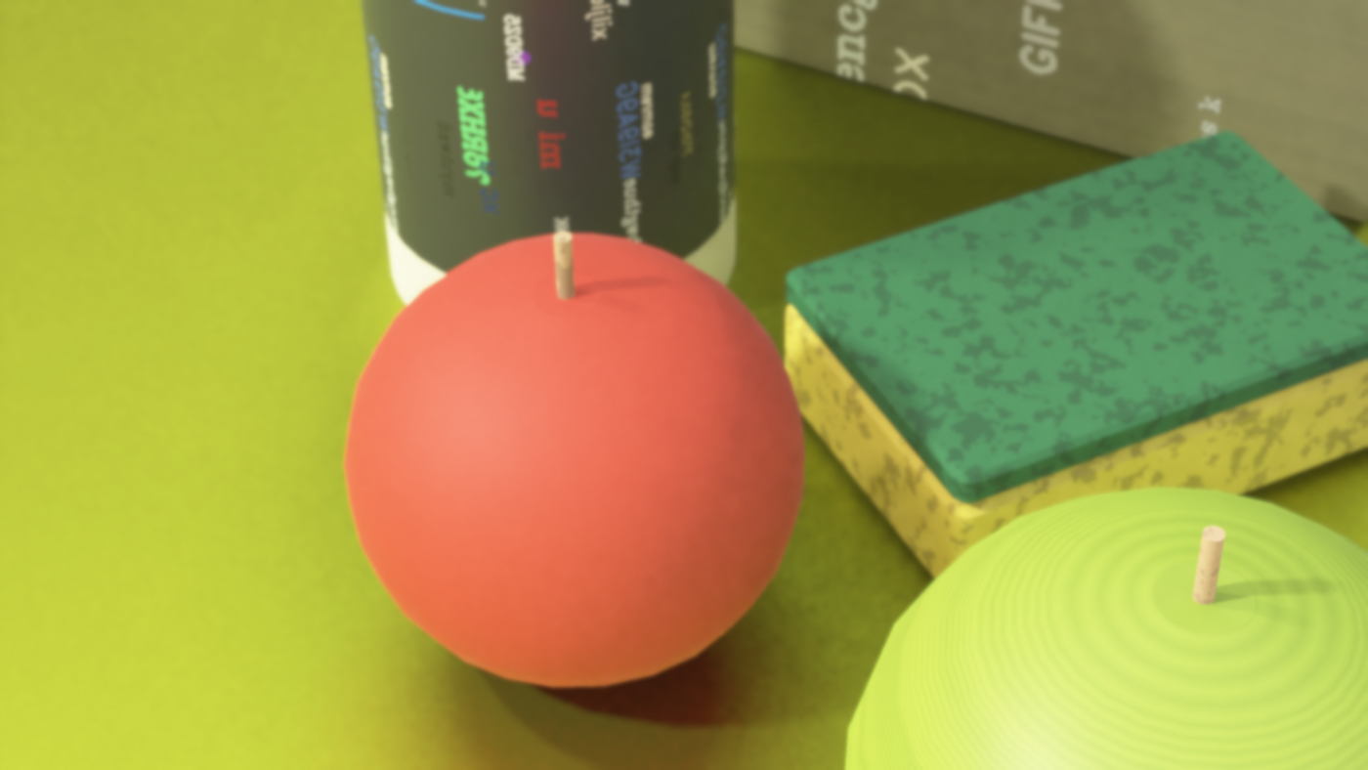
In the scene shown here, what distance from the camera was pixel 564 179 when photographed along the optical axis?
1.387ft

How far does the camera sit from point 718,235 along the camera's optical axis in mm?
453

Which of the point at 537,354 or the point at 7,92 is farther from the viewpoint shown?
the point at 7,92

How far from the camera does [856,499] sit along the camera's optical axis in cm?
42.0

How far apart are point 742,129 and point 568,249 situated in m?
0.151

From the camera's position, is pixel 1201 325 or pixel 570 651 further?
pixel 1201 325

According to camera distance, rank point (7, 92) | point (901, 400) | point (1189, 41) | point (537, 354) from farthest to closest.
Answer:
point (7, 92) > point (1189, 41) > point (901, 400) > point (537, 354)

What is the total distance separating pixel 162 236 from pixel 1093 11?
0.583 feet

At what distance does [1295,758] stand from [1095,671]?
0.024 metres

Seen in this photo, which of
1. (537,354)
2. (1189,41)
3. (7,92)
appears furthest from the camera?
(7,92)

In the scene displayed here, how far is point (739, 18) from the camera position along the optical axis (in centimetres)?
51.7

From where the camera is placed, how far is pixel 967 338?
40.9cm

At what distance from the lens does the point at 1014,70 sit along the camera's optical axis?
49.2 cm

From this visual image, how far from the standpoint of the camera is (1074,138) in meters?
0.494

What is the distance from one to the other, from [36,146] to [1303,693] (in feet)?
0.984

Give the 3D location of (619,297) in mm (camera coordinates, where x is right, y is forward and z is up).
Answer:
(-9, 362, 12)

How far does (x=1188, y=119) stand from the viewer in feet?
1.571

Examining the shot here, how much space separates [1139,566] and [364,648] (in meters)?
0.141

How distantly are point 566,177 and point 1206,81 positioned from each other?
0.127 m

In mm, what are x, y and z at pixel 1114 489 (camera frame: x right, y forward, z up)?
(67, 401, -16)

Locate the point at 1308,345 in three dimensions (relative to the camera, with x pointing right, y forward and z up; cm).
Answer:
(9.9, 40.6, 0.6)

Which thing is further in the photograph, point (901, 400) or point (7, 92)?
point (7, 92)

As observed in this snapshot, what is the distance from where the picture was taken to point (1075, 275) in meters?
0.421
